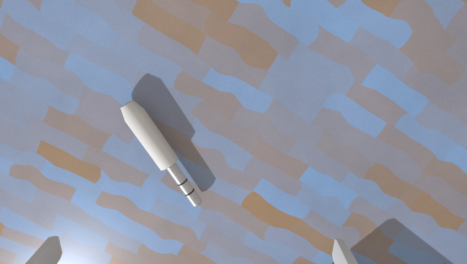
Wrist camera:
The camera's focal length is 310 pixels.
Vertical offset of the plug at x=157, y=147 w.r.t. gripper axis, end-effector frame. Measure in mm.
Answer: Up 18 millimetres.
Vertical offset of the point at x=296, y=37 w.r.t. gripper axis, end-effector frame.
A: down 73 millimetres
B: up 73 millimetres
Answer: B
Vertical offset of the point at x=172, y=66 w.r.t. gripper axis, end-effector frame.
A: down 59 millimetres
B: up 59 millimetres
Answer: B
